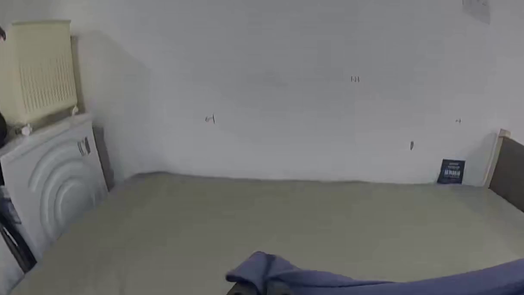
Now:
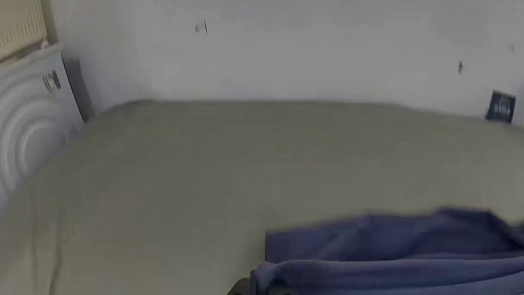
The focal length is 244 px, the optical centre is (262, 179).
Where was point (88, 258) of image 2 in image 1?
[148, 291]
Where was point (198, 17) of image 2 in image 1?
[208, 112]
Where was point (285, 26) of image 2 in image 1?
[274, 124]
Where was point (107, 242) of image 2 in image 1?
[160, 281]
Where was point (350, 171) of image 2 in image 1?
[315, 238]
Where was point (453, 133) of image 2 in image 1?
[401, 202]
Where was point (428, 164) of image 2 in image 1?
[372, 229]
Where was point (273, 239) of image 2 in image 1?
[267, 279]
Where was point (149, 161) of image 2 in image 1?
[178, 228]
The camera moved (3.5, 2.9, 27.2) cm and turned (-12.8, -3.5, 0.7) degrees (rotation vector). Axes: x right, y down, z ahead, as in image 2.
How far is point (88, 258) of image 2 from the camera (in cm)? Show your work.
In image 1: (148, 291)
Lens distortion: too large to triangulate
Depth by eye: about 31.9 cm
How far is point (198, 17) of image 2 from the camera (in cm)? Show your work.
In image 1: (208, 112)
Lens distortion: too large to triangulate
Depth by eye: about 70.8 cm
